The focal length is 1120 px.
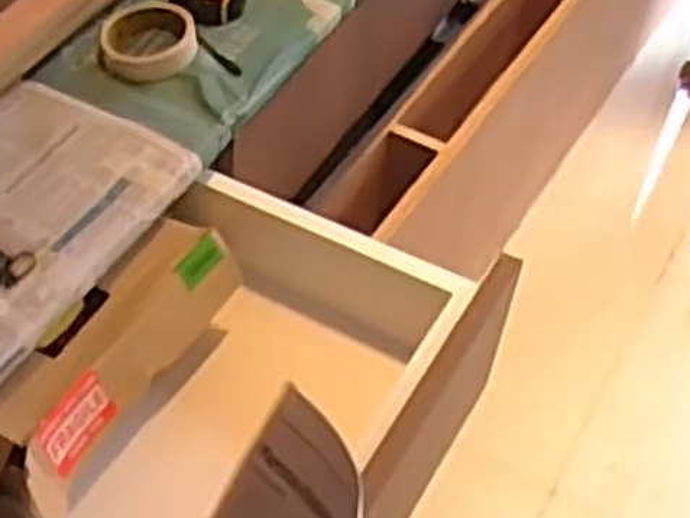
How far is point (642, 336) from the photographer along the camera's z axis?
1.901 m

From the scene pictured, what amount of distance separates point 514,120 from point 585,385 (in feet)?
1.537

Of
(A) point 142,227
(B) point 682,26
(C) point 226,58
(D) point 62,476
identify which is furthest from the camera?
(B) point 682,26

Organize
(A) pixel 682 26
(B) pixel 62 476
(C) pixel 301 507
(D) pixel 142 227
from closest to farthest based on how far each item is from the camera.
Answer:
(C) pixel 301 507, (B) pixel 62 476, (D) pixel 142 227, (A) pixel 682 26

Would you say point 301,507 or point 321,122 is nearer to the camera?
point 301,507

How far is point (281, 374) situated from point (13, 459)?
0.872ft

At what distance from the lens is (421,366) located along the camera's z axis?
876 millimetres

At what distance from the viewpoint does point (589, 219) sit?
205.8 centimetres

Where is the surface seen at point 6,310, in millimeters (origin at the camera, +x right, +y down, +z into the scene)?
(-257, 39, 828)

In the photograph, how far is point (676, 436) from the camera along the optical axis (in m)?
1.750

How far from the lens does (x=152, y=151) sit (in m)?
0.965

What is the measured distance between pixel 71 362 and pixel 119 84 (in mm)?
288

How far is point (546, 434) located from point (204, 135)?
3.105ft

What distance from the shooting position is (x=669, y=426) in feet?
5.780

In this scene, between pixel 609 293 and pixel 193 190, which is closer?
pixel 193 190

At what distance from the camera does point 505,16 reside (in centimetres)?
168.8

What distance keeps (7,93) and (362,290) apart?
0.367 meters

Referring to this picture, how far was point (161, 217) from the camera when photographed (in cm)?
95.3

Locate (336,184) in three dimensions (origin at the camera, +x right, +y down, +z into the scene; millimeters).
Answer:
(-12, -96, 1455)

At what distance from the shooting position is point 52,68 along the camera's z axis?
1.026 metres

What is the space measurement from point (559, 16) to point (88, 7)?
81.5cm

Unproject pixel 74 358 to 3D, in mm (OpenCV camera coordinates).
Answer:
(-214, 79, 869)

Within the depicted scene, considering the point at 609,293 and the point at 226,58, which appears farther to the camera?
the point at 609,293
